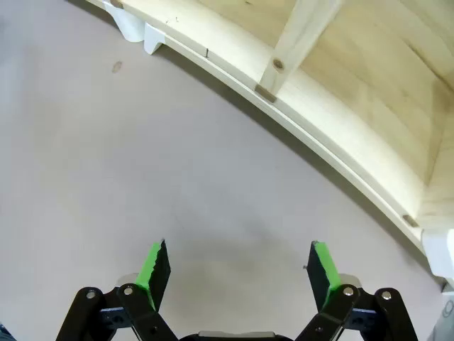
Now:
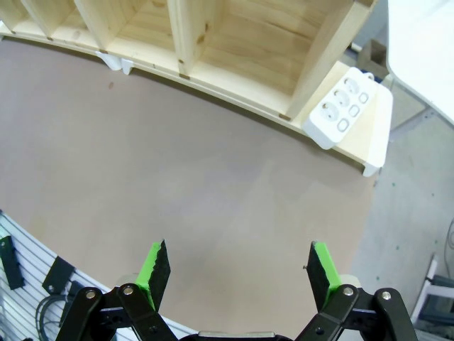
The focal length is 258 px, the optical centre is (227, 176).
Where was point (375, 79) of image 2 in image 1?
hidden
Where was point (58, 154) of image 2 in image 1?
[9, 169]
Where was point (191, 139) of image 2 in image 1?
[243, 212]
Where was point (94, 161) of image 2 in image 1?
[60, 204]
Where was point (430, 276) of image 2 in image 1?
out of view
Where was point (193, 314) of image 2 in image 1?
out of view
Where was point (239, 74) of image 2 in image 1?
[365, 122]
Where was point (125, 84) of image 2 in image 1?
[141, 67]
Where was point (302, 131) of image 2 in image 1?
[417, 242]
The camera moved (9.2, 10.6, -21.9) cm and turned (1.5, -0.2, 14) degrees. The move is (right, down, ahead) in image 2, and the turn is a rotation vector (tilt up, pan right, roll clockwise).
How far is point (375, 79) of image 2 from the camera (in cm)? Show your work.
Match in image 1: hidden, so can't triangulate
Depth ≈ 152.2 cm
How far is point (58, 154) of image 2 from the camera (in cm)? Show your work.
Match in image 1: (9, 169)
Lens distortion: too large to triangulate
Depth ≈ 45.0 cm
